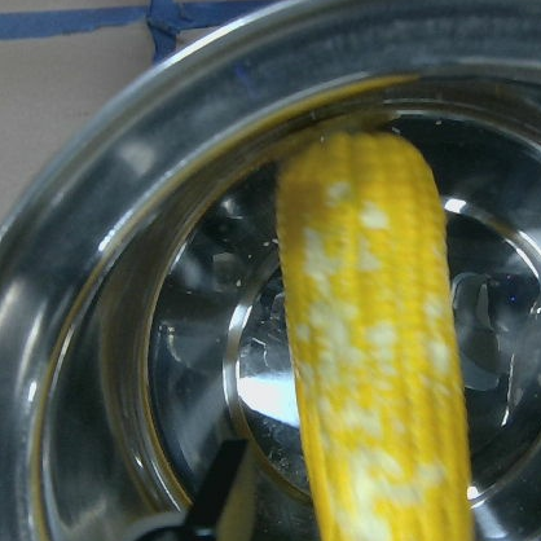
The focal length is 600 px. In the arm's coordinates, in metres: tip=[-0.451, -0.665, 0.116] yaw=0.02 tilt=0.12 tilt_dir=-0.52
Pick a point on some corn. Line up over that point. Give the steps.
Corn: at (360, 220)
Where the gripper would land: (396, 446)
Error right in the image ≈ -0.008 m
Error up in the image ≈ 0.063 m
Image right, in the arm's axes = (cos(yaw), sin(yaw)) = (cos(0.02), sin(0.02)) = (1.000, 0.020)
Image up, in the arm's axes = (-sin(yaw), cos(yaw)) = (-0.020, 1.000)
Move = error right × image right + error up × image up = -0.008 × (1.000, 0.020) + 0.063 × (-0.020, 1.000) = (-0.009, 0.063) m
Target = tip + move = (-0.451, -0.665) + (-0.009, 0.063) = (-0.460, -0.602) m
Distance to move = √((-0.009)² + 0.063²) = 0.064 m
Lined up before moving (within 0.02 m)? 0.064 ≥ 0.02, so no
